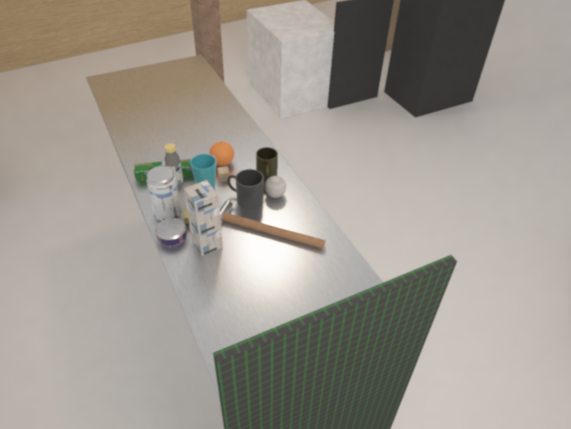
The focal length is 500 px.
(1) Say the depth of the cup at (x=204, y=173).
Solution: 1.47 meters
(2) Say the depth of the jar at (x=163, y=193).
Solution: 1.38 meters
(3) Say the depth of the mug at (x=267, y=165).
Solution: 1.54 meters
(4) Say the depth of the spot at pixel (x=194, y=142).
Solution: 1.74 meters
(5) Say the depth of the spot at pixel (x=439, y=273).
Solution: 1.02 meters
